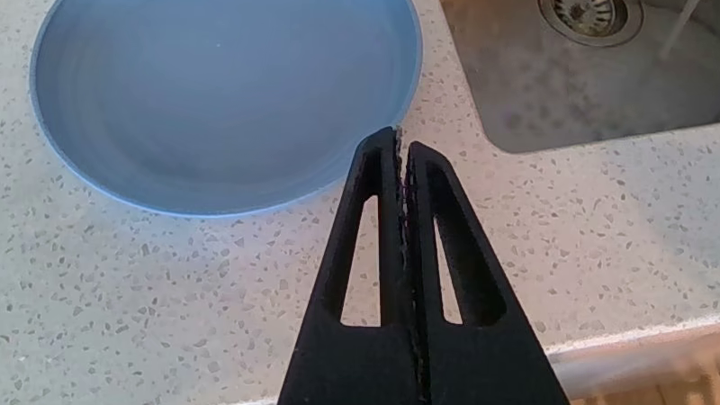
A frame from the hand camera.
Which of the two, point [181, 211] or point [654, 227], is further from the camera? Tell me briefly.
Between point [181, 211] and point [654, 227], the one lying at greater depth is point [654, 227].
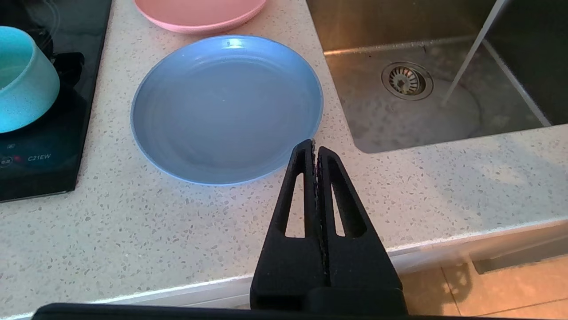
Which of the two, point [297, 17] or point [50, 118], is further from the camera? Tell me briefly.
Between point [297, 17] and point [50, 118], the one lying at greater depth is point [297, 17].
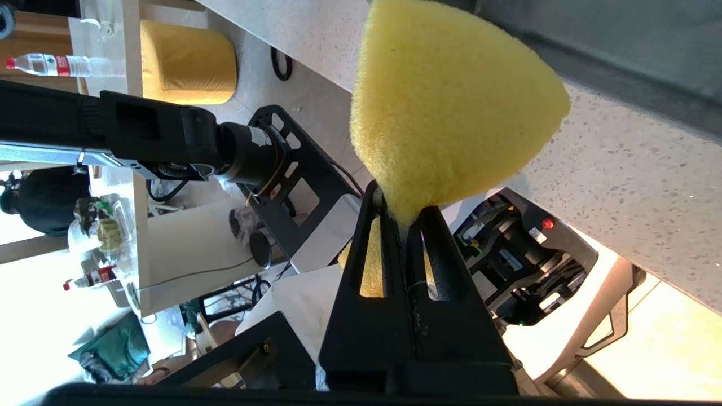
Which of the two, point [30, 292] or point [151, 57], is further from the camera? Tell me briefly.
Between point [30, 292] and point [151, 57], the one lying at greater depth is point [30, 292].
